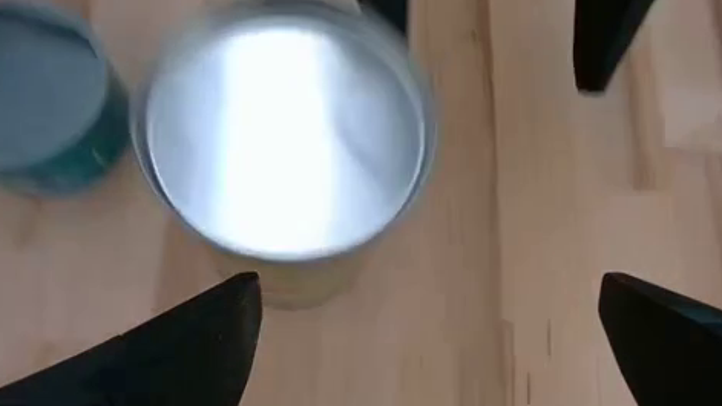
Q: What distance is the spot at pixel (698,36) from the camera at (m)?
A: 0.264
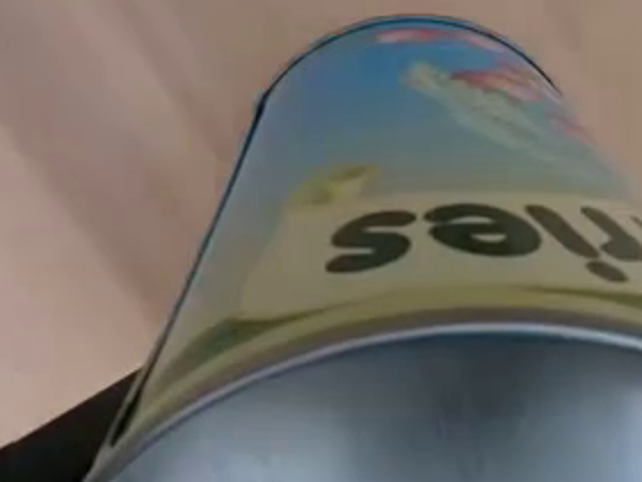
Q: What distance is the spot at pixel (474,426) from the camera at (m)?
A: 0.079
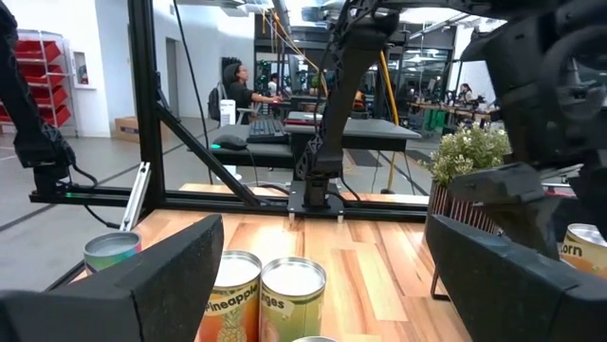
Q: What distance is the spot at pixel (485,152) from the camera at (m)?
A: 0.524
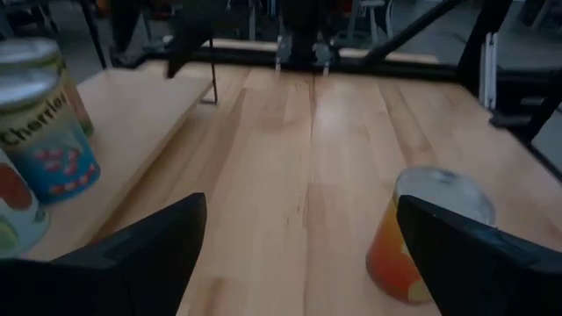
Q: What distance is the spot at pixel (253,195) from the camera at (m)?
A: 0.337
